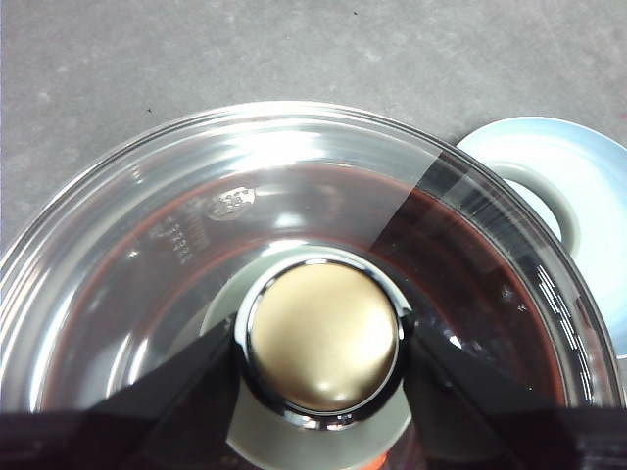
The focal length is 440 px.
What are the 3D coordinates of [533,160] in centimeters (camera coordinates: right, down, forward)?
(18.6, -6.6, 39.1)

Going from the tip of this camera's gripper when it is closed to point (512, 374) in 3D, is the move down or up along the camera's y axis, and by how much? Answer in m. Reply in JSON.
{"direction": "down", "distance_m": 0.036}

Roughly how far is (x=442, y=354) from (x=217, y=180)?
0.150 metres

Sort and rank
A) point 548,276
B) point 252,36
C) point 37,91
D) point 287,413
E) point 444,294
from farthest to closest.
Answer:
point 252,36 > point 37,91 > point 444,294 > point 548,276 > point 287,413

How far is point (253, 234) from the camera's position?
0.230 metres

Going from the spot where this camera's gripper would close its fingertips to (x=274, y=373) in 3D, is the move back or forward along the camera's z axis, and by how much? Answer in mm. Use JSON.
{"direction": "back", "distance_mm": 23}

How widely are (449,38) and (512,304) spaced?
0.340m

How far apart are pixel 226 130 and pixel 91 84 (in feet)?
0.821

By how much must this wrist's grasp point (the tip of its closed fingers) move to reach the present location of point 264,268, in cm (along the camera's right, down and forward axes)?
(-1.9, -1.6, 1.8)

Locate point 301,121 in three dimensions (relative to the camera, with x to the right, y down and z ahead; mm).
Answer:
(-10, -56, 219)

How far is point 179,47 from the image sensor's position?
1.375ft

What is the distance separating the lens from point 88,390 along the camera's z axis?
0.194 meters

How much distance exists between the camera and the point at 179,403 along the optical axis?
8.8 cm

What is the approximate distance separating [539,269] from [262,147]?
14.2 cm

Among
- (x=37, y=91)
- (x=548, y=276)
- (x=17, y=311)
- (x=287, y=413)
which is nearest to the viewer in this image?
(x=287, y=413)

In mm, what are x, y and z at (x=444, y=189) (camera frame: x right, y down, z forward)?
(60, -23, 218)

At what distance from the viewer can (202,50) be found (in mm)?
419

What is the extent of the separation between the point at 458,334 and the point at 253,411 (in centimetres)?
13.1

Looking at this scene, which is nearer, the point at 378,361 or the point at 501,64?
the point at 378,361

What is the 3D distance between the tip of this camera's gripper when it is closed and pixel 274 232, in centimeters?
10.5

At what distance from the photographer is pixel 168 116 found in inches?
15.10

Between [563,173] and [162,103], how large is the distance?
1.162 feet

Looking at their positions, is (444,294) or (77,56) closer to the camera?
(444,294)

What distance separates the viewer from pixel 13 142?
1.194 ft

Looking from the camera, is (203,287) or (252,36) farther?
(252,36)

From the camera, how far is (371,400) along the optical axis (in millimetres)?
110

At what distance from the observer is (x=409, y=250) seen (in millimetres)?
227
